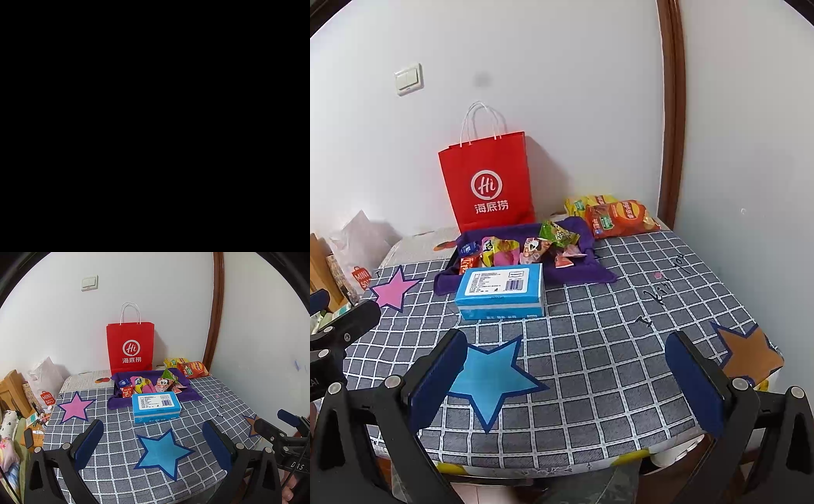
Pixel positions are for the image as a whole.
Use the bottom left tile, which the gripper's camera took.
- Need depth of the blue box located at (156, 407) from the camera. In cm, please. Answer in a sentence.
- The blue box located at (156, 407) has a depth from the camera of 37.0 cm.
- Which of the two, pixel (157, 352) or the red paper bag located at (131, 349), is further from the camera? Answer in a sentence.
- Seen from the camera, of pixel (157, 352) and the red paper bag located at (131, 349) the further one is pixel (157, 352).
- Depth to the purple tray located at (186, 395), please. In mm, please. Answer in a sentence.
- Measured from the camera, the purple tray located at (186, 395) is 477 mm away.
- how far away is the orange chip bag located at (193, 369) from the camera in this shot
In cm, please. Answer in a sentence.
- The camera is separated from the orange chip bag located at (193, 369) by 63.7 cm.
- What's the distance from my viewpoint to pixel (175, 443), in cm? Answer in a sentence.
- The camera is separated from pixel (175, 443) by 32.0 cm.
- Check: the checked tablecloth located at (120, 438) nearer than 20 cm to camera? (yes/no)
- no
